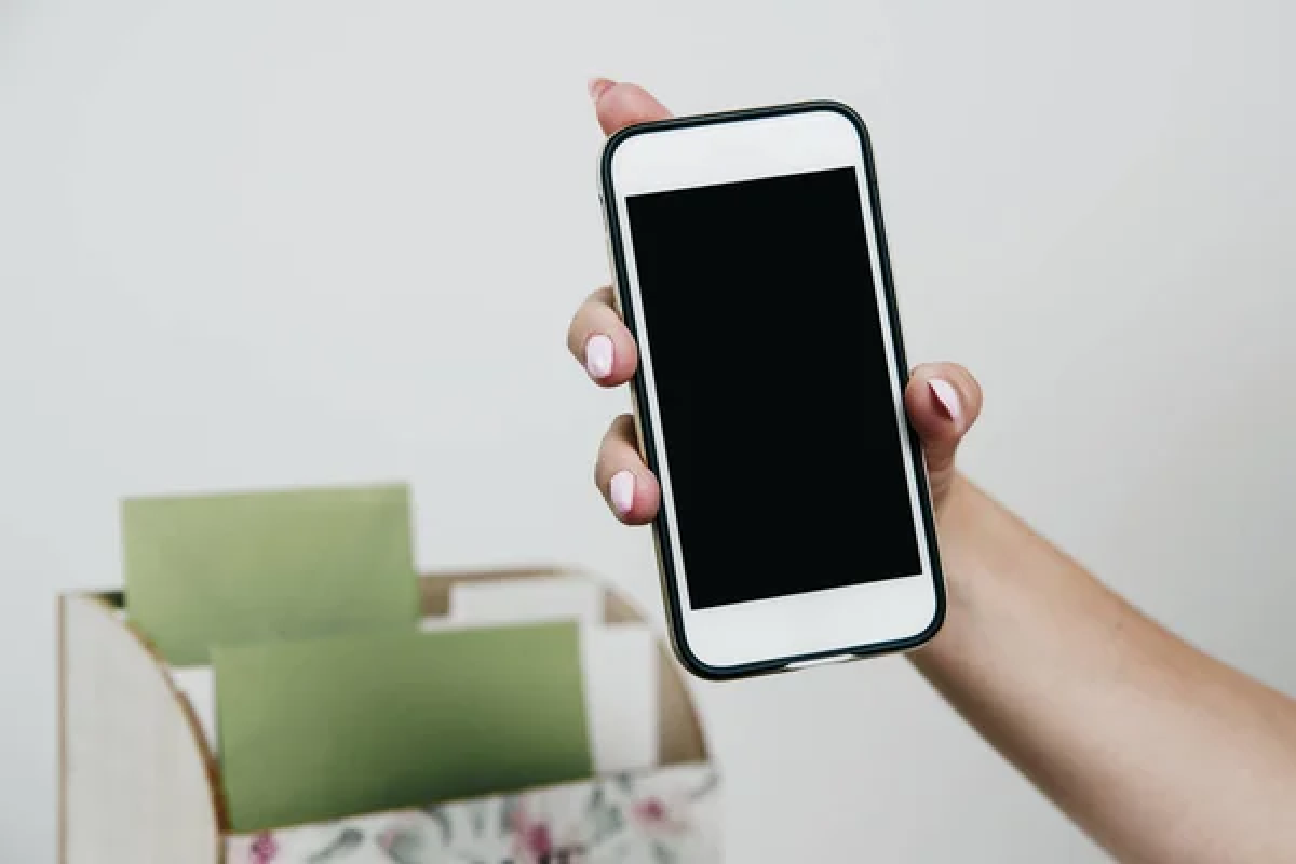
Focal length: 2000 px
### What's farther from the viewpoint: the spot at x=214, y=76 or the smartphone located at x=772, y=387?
It would be the spot at x=214, y=76.

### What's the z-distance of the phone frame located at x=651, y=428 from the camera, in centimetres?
It's roughly 51.3 centimetres from the lens.

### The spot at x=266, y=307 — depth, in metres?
0.702 metres.

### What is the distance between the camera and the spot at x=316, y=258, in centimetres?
It's roughly 70.8 centimetres from the lens.

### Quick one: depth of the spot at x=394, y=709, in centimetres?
Approximately 59.6 centimetres.

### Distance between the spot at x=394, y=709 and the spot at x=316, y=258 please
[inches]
I'd say 7.4 inches.

